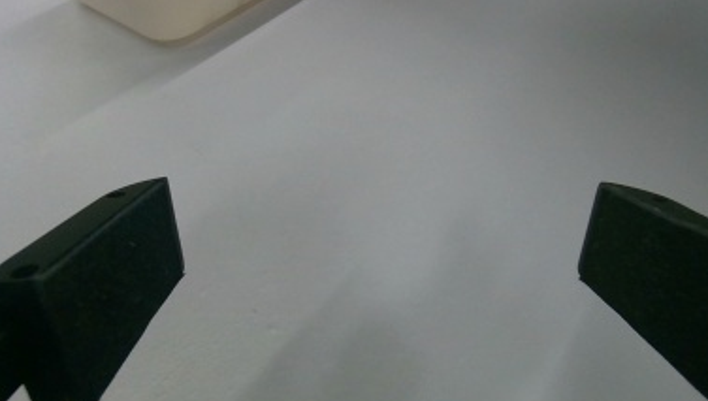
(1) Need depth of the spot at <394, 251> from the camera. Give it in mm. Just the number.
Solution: 156
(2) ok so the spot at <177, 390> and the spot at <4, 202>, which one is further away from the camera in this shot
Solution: spot at <4, 202>
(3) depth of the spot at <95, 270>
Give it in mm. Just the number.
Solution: 66
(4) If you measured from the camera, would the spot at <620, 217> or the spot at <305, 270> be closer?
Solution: spot at <620, 217>
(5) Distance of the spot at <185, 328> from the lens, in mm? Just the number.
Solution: 140
